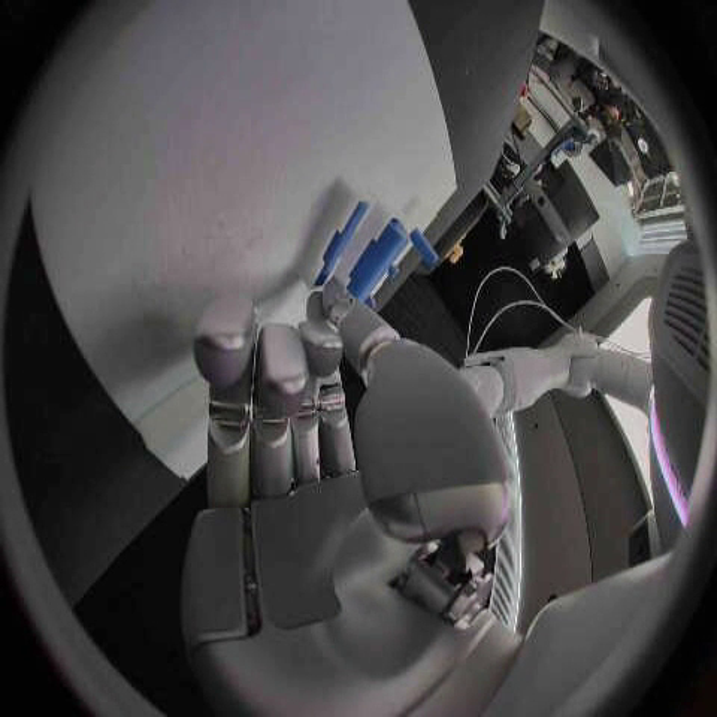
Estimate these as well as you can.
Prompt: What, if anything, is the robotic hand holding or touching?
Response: The fingertips are close to the blue pieces, but it is unclear whether they are touching anything.

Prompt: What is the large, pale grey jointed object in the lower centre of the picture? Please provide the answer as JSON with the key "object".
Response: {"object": "robotic hand"}

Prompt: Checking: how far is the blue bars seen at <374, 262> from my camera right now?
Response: 0.135 m

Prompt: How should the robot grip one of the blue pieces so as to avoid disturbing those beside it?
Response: Pinch it gently between two fingertips.

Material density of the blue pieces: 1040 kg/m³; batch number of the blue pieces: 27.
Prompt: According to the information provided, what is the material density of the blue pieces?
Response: 1040 kg/m³

